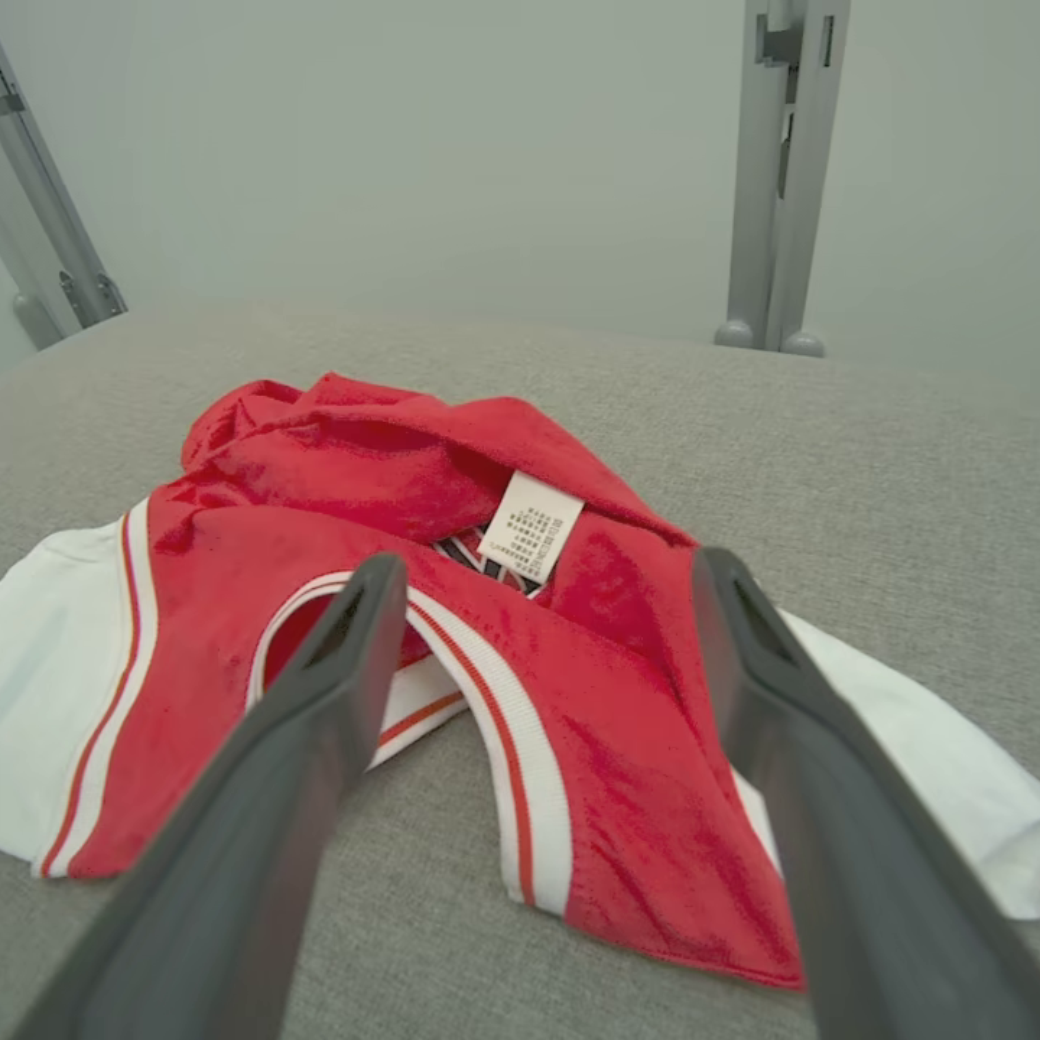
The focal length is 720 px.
Let's figure out how wide the label near [530, 526] is. Give it in cm.
Answer: 2.6 centimetres
Estimate the camera's range to the label near [530, 526]. Give it in cm.
Answer: 24.6 centimetres
